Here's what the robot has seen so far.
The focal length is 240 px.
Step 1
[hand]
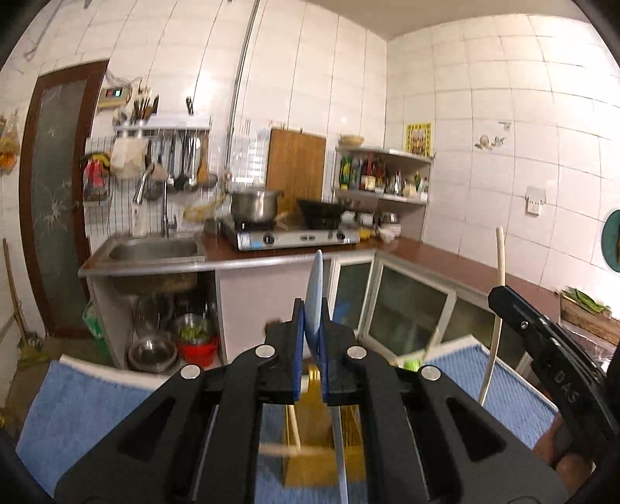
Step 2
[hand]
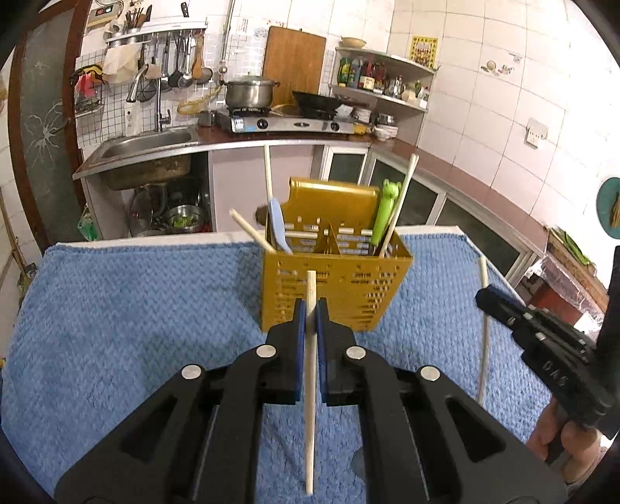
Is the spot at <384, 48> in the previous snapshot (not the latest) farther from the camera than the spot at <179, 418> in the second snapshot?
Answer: Yes.
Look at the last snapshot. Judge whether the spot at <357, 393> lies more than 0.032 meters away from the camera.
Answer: Yes.
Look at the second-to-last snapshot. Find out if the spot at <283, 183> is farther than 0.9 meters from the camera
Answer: Yes.
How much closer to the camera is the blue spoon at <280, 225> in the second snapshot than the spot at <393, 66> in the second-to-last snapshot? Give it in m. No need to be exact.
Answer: 1.5 meters.
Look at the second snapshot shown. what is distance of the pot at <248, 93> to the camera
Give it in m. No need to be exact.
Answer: 1.0 meters.
